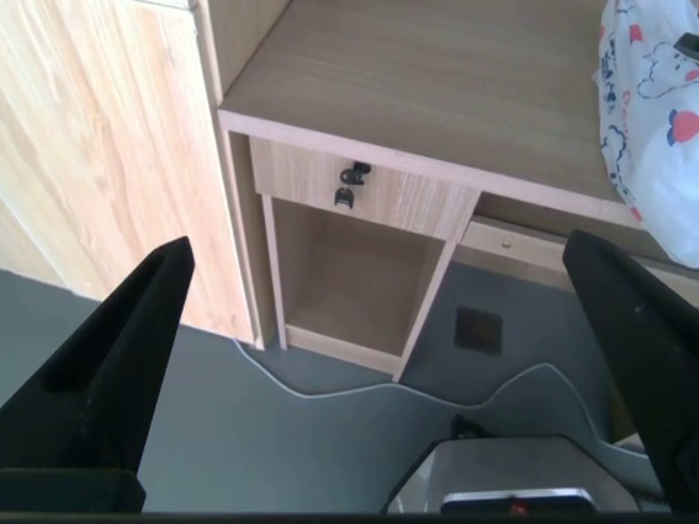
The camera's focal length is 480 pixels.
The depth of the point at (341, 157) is 532 millimetres.
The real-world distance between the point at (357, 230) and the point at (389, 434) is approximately 452 millimetres.
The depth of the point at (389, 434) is 982 millimetres.
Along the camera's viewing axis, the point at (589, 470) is 850 millimetres out.
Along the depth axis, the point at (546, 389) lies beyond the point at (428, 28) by 410 millimetres.
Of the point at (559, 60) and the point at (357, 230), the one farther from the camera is the point at (357, 230).
